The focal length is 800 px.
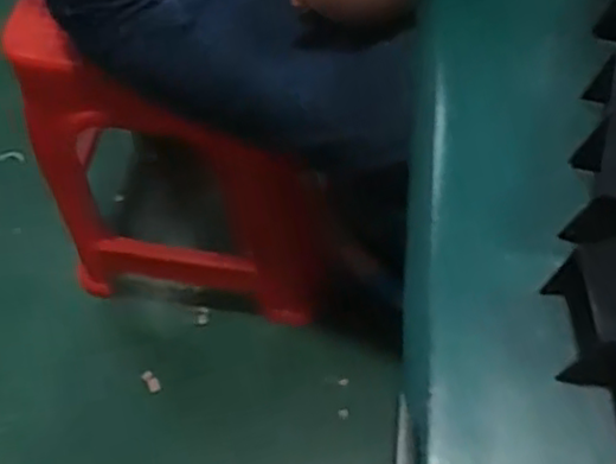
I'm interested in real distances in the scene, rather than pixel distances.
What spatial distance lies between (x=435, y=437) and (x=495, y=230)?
0.133 meters

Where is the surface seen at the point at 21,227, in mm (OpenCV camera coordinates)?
(-457, -8, 1330)

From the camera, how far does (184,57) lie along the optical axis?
707 millimetres

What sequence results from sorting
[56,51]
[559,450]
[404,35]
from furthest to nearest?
[56,51] > [404,35] > [559,450]

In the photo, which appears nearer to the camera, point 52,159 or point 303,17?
point 303,17

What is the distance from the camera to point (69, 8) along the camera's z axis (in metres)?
0.726

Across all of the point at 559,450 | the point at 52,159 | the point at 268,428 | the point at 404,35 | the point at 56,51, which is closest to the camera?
the point at 559,450

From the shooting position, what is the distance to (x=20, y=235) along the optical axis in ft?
4.347

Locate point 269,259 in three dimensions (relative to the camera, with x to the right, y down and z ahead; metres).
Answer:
(-0.058, 0.042, 1.234)

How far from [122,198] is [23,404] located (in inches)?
13.99

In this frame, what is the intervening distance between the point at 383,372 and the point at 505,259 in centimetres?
72.9

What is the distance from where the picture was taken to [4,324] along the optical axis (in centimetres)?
128.0

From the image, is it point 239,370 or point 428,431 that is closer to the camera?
point 428,431

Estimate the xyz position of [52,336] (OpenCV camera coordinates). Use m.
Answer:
(-0.389, 0.160, 1.267)

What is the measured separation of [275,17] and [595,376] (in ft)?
1.330

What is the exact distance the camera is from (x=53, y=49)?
2.899ft

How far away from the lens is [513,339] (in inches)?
17.53

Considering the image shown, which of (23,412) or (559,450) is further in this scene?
(23,412)

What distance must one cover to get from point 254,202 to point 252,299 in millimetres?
150

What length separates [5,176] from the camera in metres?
1.478

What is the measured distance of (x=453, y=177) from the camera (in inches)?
19.96

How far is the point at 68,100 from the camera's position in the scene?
0.894 metres

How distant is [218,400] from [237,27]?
680mm
